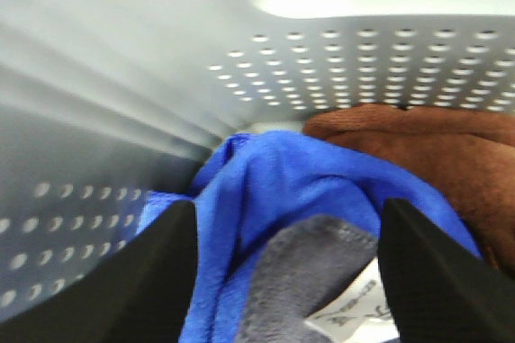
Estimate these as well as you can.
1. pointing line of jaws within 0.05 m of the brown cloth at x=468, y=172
no
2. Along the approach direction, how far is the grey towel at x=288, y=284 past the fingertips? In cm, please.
1 cm
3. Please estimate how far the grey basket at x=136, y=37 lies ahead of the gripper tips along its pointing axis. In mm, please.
20 mm
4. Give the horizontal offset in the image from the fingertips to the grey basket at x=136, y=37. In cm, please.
4 cm to the left
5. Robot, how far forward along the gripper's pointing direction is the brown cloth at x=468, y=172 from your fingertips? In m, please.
0.06 m
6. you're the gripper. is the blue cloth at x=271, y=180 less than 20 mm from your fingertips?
no
